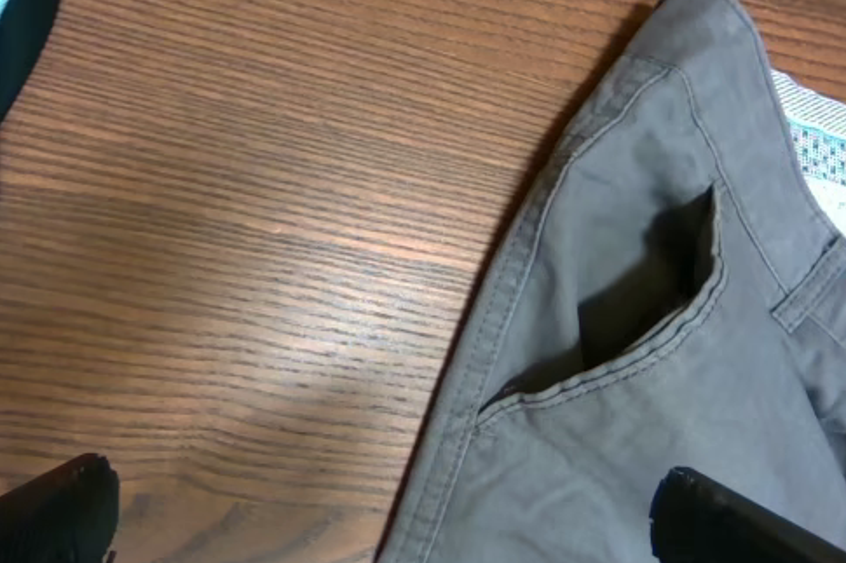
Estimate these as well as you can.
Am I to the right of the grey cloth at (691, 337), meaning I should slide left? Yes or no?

no

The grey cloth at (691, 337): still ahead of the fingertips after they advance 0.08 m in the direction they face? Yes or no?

yes

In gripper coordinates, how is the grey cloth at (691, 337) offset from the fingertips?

0.120 m right, 0.044 m down, 0.121 m forward

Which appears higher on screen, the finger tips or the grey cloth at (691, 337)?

the grey cloth at (691, 337)

